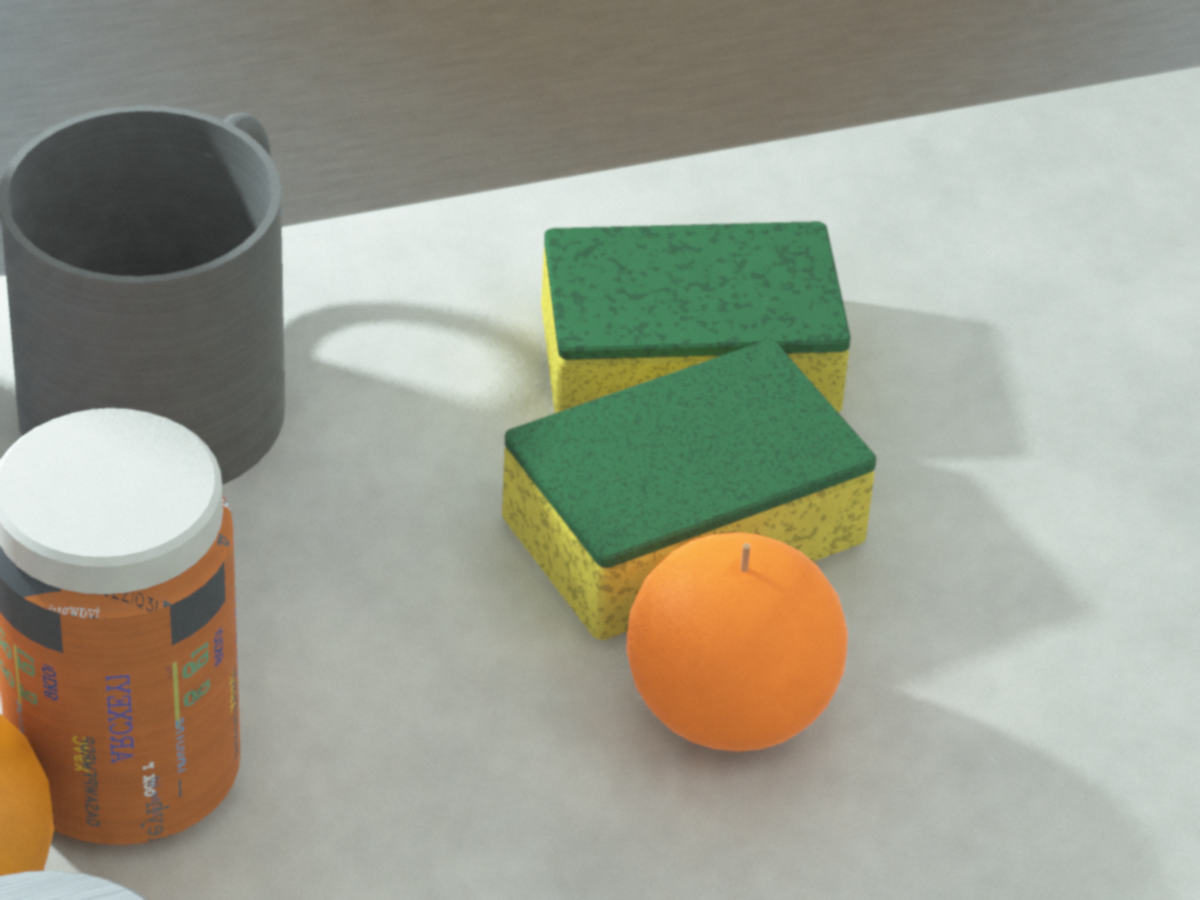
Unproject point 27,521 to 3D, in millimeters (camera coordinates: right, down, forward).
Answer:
(-163, 20, 1051)

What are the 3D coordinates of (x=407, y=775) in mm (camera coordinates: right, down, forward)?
(-60, 102, 1152)

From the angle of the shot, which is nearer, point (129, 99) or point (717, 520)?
point (717, 520)

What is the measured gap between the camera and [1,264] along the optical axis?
2497 millimetres

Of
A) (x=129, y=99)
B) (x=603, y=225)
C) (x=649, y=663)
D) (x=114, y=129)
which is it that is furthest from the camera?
(x=129, y=99)

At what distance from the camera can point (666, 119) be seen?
104.17 inches

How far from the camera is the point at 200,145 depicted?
1.242 metres

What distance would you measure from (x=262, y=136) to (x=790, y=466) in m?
0.221

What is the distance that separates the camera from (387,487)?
4.092 feet

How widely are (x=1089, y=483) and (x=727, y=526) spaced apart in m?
0.146

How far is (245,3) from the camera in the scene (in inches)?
107.30

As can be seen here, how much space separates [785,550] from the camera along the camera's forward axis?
114.8cm

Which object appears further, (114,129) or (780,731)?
(114,129)

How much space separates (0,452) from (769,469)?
0.263m

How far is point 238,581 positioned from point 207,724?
11.5 cm

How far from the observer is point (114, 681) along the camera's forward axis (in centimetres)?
107.0

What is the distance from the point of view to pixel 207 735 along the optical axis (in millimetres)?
1106
